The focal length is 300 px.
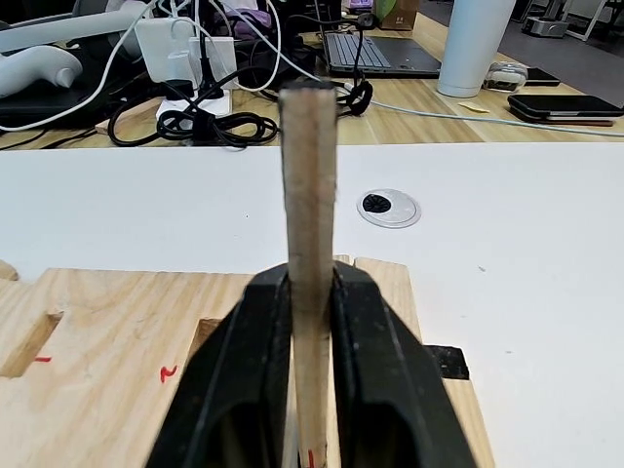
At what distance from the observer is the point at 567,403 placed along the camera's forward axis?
0.157m

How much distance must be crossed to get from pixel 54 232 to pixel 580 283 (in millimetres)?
411

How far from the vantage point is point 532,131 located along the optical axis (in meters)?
0.417

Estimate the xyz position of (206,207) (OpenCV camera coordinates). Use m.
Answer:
(-0.097, -0.041, 0.273)

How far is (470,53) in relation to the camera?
472mm

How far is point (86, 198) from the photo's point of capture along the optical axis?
277 mm

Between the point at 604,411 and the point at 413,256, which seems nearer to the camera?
the point at 604,411

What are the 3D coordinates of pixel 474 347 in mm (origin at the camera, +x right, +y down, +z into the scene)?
(98, 58, 179)

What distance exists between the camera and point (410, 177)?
31.3 centimetres

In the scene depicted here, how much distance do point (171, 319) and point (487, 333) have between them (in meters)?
0.188

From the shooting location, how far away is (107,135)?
387mm

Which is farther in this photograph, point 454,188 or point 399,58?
point 399,58

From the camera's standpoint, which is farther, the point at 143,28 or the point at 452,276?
the point at 143,28

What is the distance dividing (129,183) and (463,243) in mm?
317

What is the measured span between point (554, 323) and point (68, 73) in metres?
0.626

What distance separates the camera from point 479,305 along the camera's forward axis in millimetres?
200

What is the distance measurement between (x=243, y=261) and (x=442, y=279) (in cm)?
14.8

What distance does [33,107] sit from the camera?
0.381 metres

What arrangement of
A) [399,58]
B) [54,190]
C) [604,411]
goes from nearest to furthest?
[604,411]
[54,190]
[399,58]

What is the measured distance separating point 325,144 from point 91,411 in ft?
0.492

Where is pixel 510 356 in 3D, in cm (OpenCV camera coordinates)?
(11.7, 6.2, 17.5)

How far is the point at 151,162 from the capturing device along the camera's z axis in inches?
12.85

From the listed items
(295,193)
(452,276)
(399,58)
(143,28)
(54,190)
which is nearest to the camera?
(295,193)
